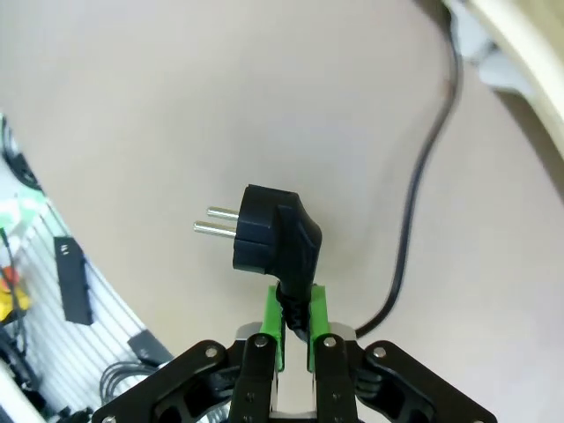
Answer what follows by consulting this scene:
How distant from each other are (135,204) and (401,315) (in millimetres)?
261

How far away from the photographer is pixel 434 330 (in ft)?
0.852

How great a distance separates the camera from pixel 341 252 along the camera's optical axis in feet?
0.850

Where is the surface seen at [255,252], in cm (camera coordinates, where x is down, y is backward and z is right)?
(1.3, -11.7, -1.0)

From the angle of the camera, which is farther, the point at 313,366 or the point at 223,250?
the point at 223,250

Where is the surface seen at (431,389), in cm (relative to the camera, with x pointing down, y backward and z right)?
(5.0, -7.6, 4.3)

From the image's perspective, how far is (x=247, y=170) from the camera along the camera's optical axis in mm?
259

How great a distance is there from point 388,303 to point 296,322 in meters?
0.151

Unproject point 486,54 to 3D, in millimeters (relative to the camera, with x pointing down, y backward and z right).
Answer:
(-143, -209, 176)

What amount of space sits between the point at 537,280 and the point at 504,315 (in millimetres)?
51

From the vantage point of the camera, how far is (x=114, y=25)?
0.833 ft

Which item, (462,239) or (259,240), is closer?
(259,240)

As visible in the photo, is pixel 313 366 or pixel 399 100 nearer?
pixel 313 366

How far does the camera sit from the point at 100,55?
0.849ft

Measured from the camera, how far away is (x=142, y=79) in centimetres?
25.8

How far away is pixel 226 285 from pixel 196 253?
3.8 centimetres

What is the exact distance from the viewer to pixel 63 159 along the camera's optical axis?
27.4 centimetres

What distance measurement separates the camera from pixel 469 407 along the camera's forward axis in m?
0.065

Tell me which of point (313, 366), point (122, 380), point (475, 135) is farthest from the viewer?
point (122, 380)

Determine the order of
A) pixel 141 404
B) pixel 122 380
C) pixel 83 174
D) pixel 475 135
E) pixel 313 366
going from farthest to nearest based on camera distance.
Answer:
pixel 122 380 > pixel 83 174 > pixel 475 135 > pixel 313 366 > pixel 141 404

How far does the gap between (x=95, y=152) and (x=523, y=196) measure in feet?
1.351

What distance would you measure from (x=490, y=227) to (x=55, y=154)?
17.27 inches

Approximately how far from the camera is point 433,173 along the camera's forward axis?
0.244 meters
